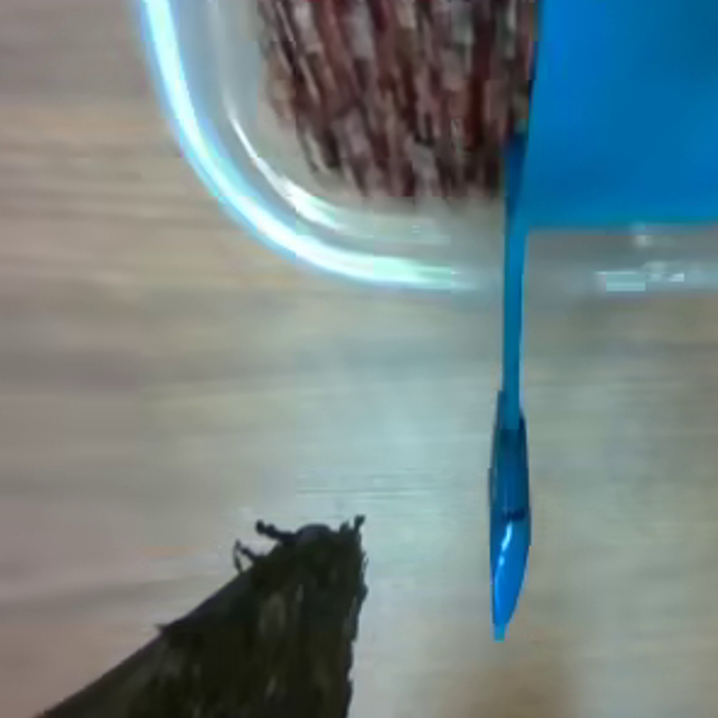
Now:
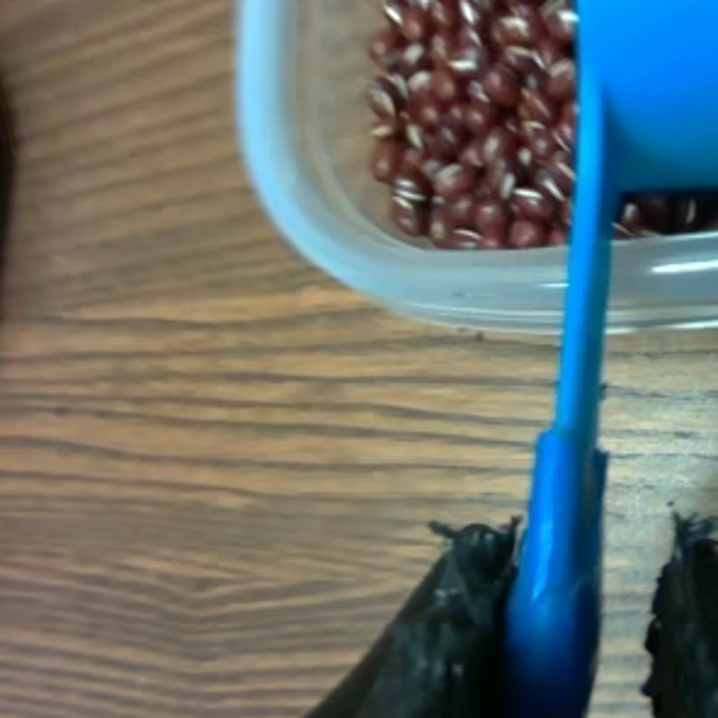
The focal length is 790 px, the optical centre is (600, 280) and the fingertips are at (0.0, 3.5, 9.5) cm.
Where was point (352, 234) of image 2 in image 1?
[282, 206]
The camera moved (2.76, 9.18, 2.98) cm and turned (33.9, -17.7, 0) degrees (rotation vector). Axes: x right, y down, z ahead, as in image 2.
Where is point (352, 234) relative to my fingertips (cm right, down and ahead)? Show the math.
Same point in image 1: (282, 206)
Lens distortion: small
With the camera's turn undone = (282, 206) rotated by (-33.9, 17.7, 0) degrees = (526, 700)
Parallax in y = 700 - 234 = 466 px
Pixels from centre = 700 - 280 = 420 px
Depth = (focal length * move down - pixels from centre * move ahead) / parallax = (790 * 9.18 - 420 * 2.98) / 466 = (7252.2 - 1251.6) / 466 = 6000.6 / 466 = 12.9 cm
Right of the camera = (x - centre x) * depth / focal length = (352 - 600) * 12.9 / 790 = -4.0 cm
Down from the camera = (y - centre y) * depth / focal length = (234 - 280) * 12.9 / 790 = -0.8 cm
From the fingertips = (right, down, depth) - fingertips = (-4.0, -0.8, 12.9) - (0.0, 3.5, 9.5) = (-4.0, -4.3, 3.4) cm
If I closed now, would that point be between the fingertips? no
